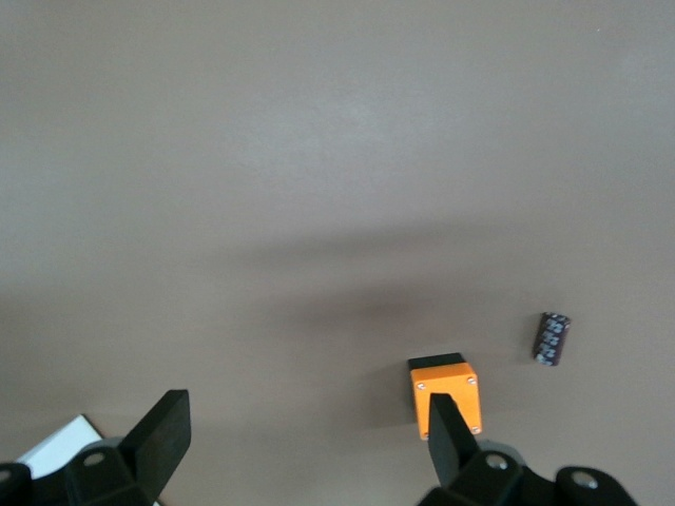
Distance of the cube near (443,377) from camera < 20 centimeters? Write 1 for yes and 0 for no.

0

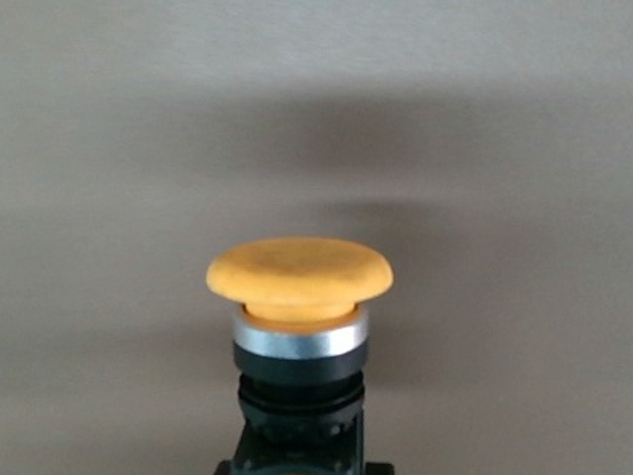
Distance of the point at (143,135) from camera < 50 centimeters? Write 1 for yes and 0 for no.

1

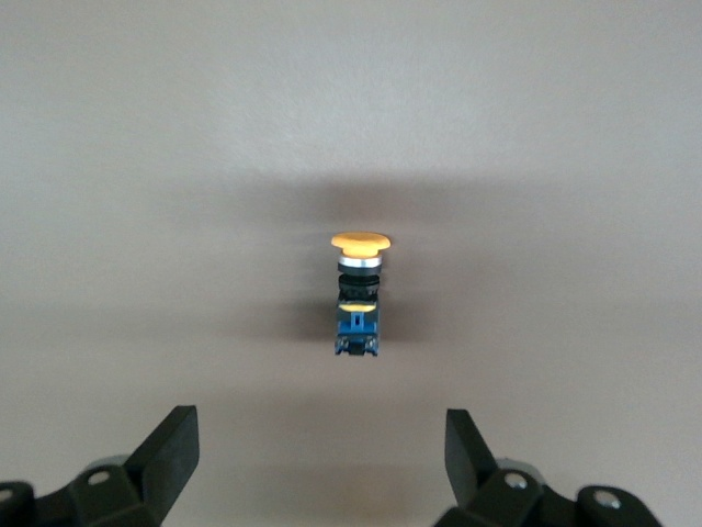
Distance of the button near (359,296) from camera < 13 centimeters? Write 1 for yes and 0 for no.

0

